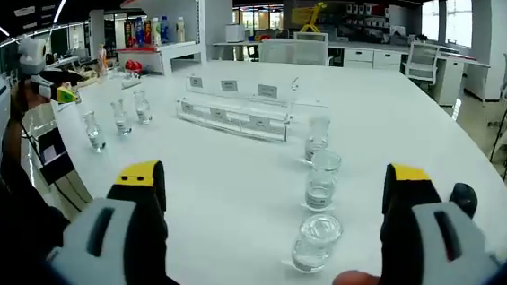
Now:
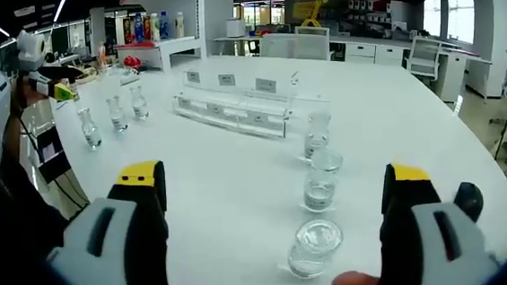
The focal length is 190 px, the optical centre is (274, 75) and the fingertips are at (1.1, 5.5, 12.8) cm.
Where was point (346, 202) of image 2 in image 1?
[346, 201]
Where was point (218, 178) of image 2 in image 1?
[222, 179]
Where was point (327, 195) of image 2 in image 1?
[327, 195]
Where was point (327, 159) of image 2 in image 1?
[326, 160]
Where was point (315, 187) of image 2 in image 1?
[315, 187]
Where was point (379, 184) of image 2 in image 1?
[379, 183]
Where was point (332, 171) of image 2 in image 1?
[331, 171]
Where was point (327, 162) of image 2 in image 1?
[326, 163]
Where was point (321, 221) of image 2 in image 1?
[322, 216]
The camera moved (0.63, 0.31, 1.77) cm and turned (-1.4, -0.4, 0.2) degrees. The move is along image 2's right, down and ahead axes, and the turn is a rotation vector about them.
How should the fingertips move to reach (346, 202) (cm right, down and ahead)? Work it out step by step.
Match in image 1: (346, 201)
Lens distortion: too large to triangulate
Estimated depth ≈ 22.0 cm
Right of the camera ≈ 10.8 cm
Down from the camera ≈ 18.9 cm
From the fingertips = (right, down, depth) - fingertips = (10.8, 18.9, 22.0) - (1.1, 5.5, 12.8) = (9.7, 13.4, 9.2) cm
Between the fingers? no
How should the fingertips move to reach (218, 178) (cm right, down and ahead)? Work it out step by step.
Match in image 1: (222, 179)
Lens distortion: too large to triangulate
Estimated depth ≈ 27.6 cm
Right of the camera ≈ -9.4 cm
Down from the camera ≈ 17.6 cm
From the fingertips = (right, down, depth) - fingertips = (-9.4, 17.6, 27.6) - (1.1, 5.5, 12.8) = (-10.5, 12.1, 14.8) cm
Between the fingers? no
